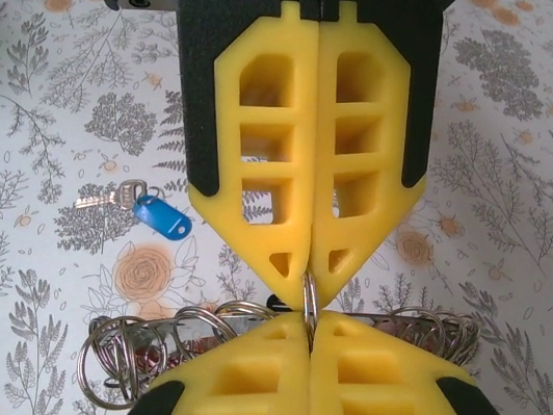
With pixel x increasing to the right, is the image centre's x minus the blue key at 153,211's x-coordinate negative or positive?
Positive.

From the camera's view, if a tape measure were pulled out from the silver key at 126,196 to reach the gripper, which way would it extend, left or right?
Right.

